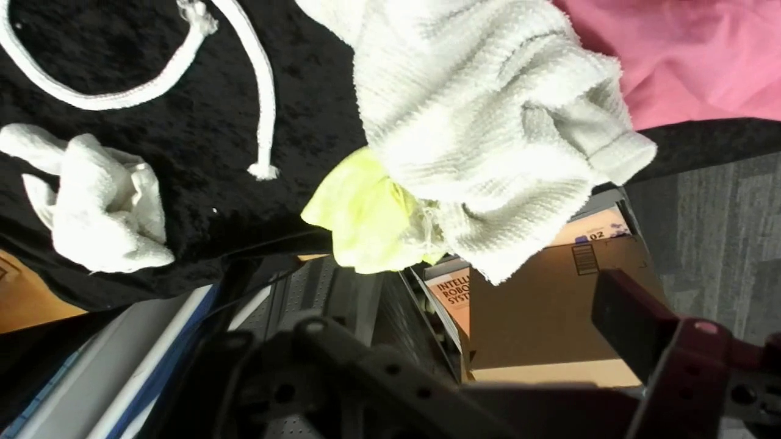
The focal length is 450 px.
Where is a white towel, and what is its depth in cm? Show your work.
Pixel: (495, 114)
Edges: (376, 152), (585, 50)
Apparent span = sqrt((585 - 376)^2 + (152 - 50)^2) = 233 px
Physical span: about 14.3 cm
Distance = focal length * physical span / apparent span = 450 * 14.3 / 233 = 27.6 cm
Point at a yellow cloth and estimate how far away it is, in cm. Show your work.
Pixel: (362, 206)
Edges: (330, 172), (405, 267)
Apparent span = sqrt((405 - 330)^2 + (267 - 172)^2) = 121 px
Physical span: about 11.5 cm
Distance = focal length * physical span / apparent span = 450 * 11.5 / 121 = 42.8 cm
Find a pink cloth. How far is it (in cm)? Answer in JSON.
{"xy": [695, 47], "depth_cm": 27.3}
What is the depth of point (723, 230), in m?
1.596
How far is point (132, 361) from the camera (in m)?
1.310
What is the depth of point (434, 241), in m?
0.345
